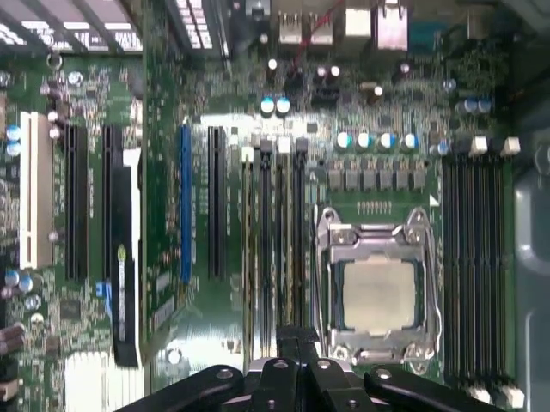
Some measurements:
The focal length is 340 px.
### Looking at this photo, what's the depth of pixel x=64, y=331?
Estimated at 0.199 metres.

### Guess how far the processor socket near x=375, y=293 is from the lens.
Close to 0.201 metres.

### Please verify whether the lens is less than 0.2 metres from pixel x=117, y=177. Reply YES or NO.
YES

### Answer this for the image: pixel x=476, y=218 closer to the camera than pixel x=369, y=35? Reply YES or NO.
NO

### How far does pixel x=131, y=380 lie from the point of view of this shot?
Around 0.191 metres.

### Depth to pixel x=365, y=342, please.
I'd say 0.202 metres.

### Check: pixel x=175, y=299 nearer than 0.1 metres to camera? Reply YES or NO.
NO

